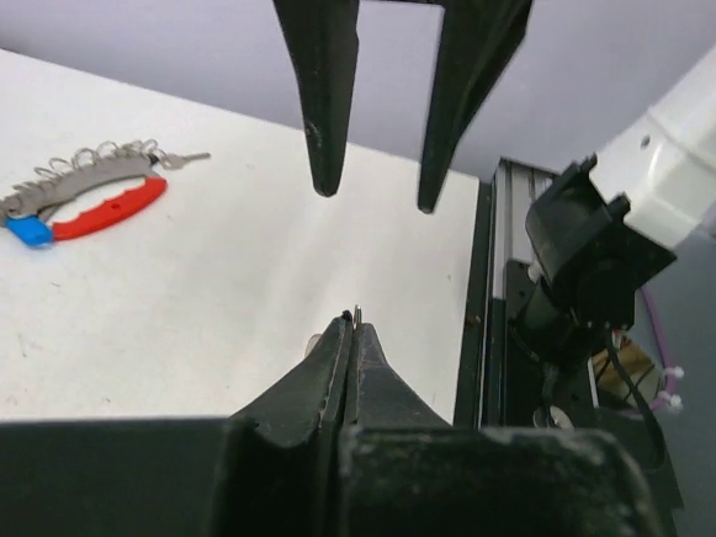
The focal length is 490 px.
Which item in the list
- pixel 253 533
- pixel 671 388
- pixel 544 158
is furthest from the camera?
pixel 544 158

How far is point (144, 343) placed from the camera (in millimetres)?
344

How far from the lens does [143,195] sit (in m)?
0.46

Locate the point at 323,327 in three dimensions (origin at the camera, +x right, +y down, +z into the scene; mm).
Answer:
(-27, 46, 381)

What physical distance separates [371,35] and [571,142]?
0.27 meters

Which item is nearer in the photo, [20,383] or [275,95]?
[20,383]

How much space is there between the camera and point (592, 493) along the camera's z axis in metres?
0.03

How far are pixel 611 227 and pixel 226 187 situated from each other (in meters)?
0.36

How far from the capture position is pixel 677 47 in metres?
0.49

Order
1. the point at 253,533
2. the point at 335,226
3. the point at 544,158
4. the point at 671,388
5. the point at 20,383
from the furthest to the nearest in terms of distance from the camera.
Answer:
1. the point at 544,158
2. the point at 335,226
3. the point at 671,388
4. the point at 20,383
5. the point at 253,533

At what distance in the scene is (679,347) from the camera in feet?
1.40

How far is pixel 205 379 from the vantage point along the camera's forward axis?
329 mm

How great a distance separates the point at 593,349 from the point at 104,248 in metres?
0.40

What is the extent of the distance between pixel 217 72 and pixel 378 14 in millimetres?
226

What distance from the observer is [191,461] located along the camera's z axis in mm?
32

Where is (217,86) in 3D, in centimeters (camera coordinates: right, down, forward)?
(-18.6, -24.0, 64.6)

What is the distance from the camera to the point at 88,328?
1.131ft

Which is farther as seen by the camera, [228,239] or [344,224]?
[344,224]

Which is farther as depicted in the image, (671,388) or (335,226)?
(335,226)

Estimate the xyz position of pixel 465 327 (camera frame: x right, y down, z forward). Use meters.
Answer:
(0.090, 0.049, 0.404)

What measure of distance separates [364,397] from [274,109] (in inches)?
24.30

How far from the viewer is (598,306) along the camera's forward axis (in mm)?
304

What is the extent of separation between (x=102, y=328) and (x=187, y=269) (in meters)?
0.08
